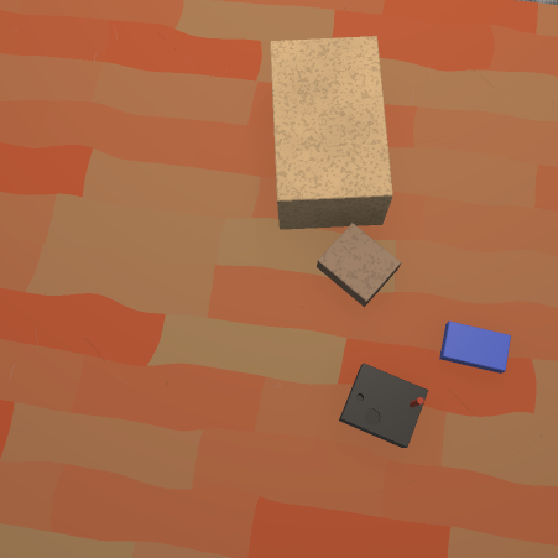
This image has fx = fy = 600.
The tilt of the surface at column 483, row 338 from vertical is 90°.
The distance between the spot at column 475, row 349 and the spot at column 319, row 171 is 223mm.
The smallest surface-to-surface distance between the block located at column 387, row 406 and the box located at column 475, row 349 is 37mm.
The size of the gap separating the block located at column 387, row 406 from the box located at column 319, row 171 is 145mm.
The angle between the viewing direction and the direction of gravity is 17°.
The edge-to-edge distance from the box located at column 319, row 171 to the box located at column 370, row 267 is 5mm.
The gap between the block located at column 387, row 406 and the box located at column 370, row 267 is 60mm.
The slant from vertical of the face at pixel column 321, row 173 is 90°.
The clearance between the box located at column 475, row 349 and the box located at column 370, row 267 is 71mm.
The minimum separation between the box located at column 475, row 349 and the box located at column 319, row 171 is 120mm.
